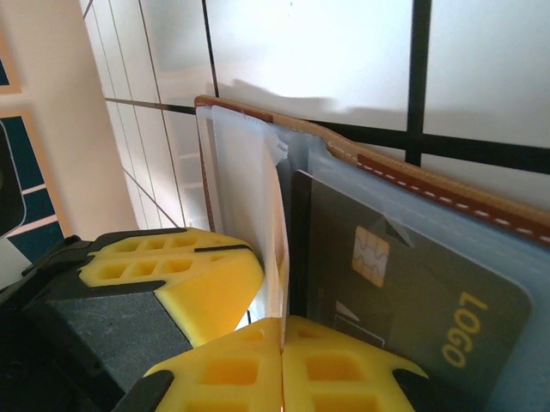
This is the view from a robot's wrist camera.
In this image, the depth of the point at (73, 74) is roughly 49.3 cm.
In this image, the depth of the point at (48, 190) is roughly 52.6 cm.
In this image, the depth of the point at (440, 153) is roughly 6.5 cm.
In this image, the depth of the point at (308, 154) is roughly 9.2 cm.
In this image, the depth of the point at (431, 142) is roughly 6.5 cm.
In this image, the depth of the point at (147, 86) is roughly 24.7 cm.
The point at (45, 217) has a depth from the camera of 53.6 cm.
